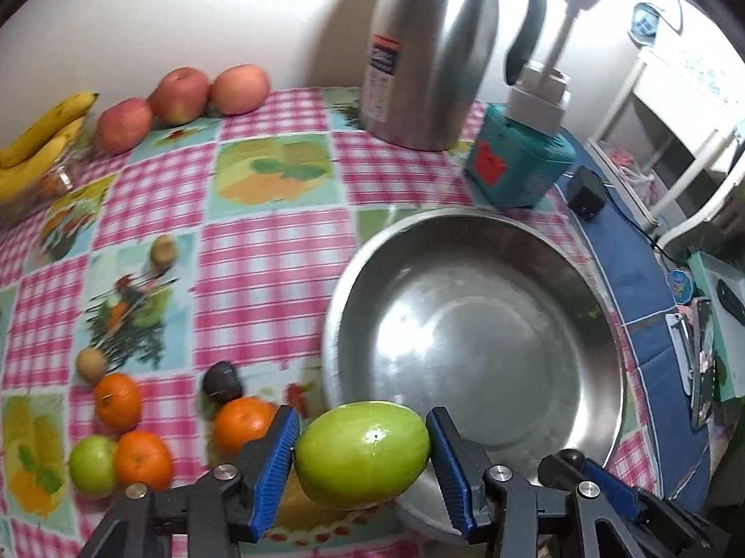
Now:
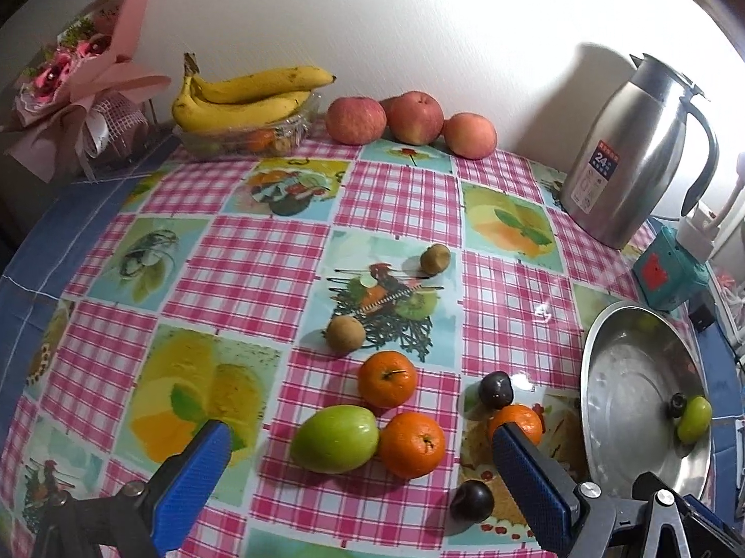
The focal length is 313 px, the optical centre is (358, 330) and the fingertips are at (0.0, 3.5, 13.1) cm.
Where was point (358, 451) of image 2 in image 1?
[96, 478]
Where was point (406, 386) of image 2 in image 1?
[124, 406]
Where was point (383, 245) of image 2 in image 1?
[127, 256]
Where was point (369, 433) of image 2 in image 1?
[101, 460]
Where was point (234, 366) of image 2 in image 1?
[41, 418]
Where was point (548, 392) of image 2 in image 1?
[307, 365]
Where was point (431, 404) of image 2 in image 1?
[170, 413]
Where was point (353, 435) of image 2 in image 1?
[87, 465]
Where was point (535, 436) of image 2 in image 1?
[257, 436]
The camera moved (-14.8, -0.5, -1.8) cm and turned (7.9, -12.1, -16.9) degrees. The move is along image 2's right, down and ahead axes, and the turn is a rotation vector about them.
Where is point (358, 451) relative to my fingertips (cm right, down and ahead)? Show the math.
Same point in image 1: (96, 478)
Lens distortion: too large to triangulate
Depth ≈ 16.1 cm
Right of the camera ≈ 0.0 cm
Down from the camera ≈ 6.6 cm
From the fingertips = (right, down, depth) − fingertips = (0.0, 6.6, 16.1) − (0.0, 3.5, 13.1) = (0.0, 3.1, 3.0) cm
Would closing now pinch that exact spot? no
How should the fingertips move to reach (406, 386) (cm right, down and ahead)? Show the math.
Same point in image 1: (124, 406)
Lens distortion: too large to triangulate
Depth ≈ 18.5 cm
Right of the camera = (x − centre x) × depth / focal length = (406 − 358) × 18.5 / 313 = 2.8 cm
Down from the camera = (y − centre y) × depth / focal length = (386 − 330) × 18.5 / 313 = 3.3 cm
From the fingertips = (right, down, depth) − fingertips = (2.8, 3.3, 18.5) − (0.0, 3.5, 13.1) = (2.8, -0.2, 5.4) cm
Would closing now pinch that exact spot? no
